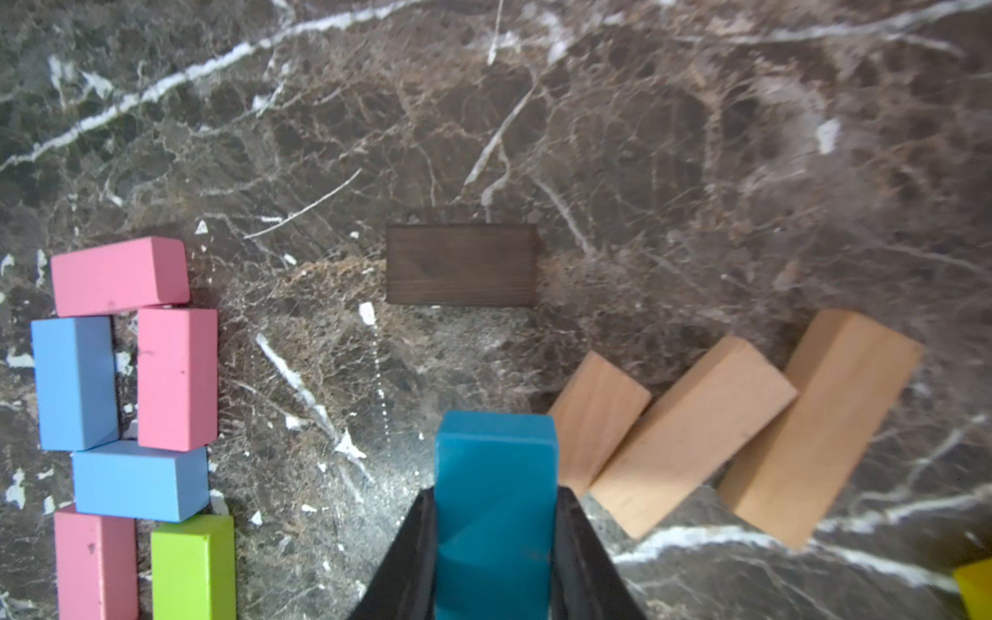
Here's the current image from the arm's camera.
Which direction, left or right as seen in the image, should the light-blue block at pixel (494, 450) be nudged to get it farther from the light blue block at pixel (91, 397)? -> right
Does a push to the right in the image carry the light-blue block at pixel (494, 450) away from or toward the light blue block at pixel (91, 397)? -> away from
